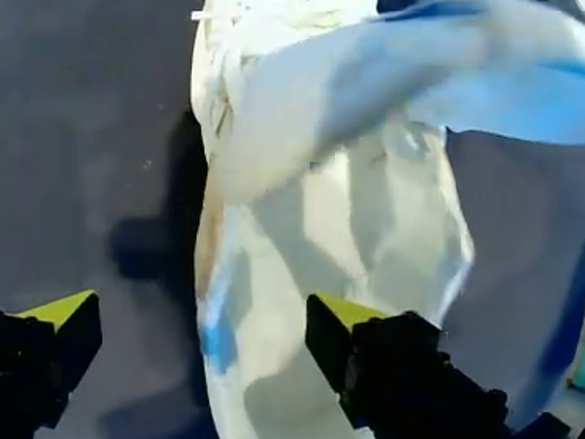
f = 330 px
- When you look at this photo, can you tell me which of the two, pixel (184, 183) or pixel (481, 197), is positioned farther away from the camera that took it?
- Pixel (481, 197).
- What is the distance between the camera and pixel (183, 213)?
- 18 cm.
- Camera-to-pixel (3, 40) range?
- 14 cm.
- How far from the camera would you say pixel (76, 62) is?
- 16 cm.
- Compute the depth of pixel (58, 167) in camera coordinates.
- 16 cm.
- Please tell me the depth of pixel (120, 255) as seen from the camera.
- 18 cm.
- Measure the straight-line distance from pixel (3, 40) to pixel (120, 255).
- 18 cm.
